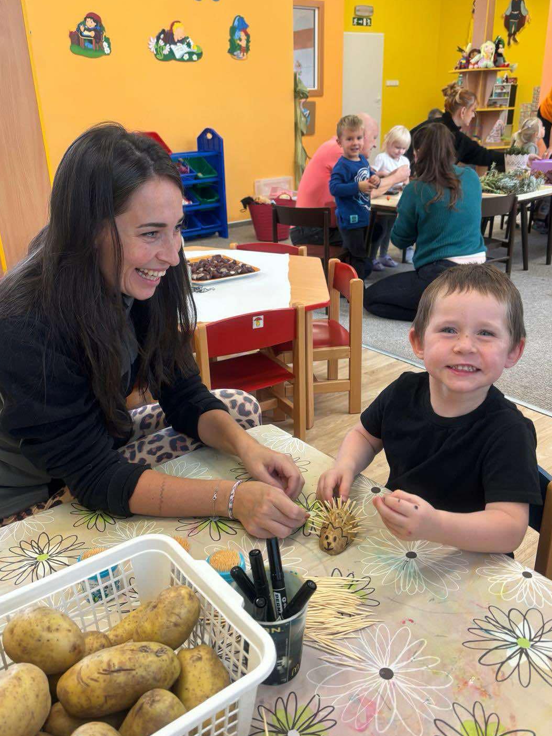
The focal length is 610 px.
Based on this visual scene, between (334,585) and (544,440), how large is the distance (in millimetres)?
2046

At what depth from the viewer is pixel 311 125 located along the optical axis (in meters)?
8.07

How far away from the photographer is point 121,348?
120 centimetres

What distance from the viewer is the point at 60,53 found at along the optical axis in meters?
5.13

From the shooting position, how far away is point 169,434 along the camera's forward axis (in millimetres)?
1401

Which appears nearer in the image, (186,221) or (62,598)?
(62,598)

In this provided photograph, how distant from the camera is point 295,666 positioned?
72cm

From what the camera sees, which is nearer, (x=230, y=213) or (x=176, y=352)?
(x=176, y=352)

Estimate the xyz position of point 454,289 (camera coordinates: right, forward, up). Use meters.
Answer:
(0.33, 1.14, 0.15)

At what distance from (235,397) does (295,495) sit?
1.65 feet

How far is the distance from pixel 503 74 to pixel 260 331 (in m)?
7.07

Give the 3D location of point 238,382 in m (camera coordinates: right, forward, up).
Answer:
(-0.15, 2.46, -0.06)

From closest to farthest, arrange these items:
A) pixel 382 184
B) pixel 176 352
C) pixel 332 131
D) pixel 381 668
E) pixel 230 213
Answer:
pixel 381 668 → pixel 176 352 → pixel 382 184 → pixel 230 213 → pixel 332 131

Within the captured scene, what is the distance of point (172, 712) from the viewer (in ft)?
1.79

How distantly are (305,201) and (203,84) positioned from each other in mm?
2249

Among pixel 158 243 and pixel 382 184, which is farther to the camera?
pixel 382 184

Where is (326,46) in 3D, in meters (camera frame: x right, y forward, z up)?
(0.66, 7.95, 4.19)

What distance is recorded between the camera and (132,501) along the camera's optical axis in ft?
3.41

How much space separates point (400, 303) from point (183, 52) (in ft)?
11.8

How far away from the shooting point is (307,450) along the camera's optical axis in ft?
4.03

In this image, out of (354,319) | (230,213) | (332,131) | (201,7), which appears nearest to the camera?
(354,319)

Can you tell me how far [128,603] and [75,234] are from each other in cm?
64

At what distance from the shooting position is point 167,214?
3.80ft
